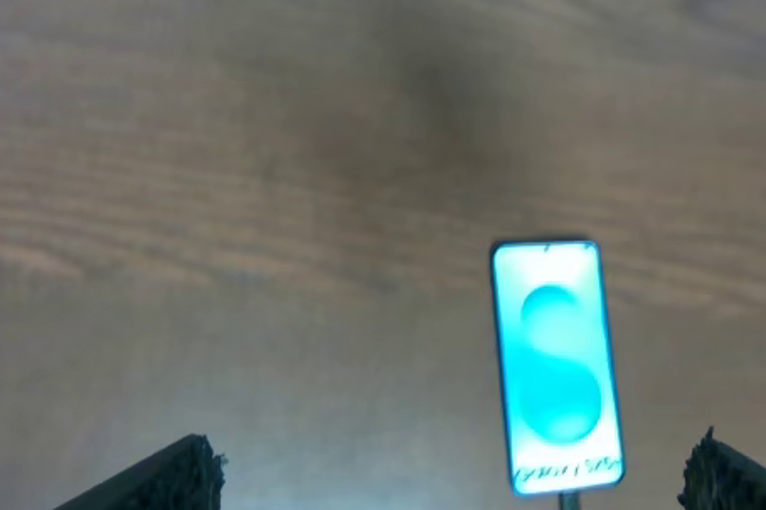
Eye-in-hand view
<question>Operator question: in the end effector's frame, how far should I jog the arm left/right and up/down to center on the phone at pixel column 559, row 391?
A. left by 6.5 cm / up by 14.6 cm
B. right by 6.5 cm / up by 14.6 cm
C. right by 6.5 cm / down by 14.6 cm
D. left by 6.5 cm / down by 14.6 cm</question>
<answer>C. right by 6.5 cm / down by 14.6 cm</answer>
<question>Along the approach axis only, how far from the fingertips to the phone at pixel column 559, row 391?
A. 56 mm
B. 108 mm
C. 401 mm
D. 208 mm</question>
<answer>D. 208 mm</answer>
